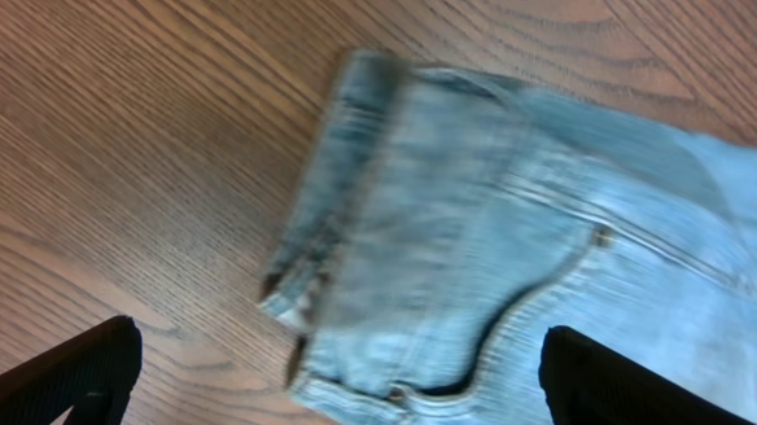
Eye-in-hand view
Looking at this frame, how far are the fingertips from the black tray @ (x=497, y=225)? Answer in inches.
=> The camera can't see the black tray from here.
jeans visible?
=> Yep
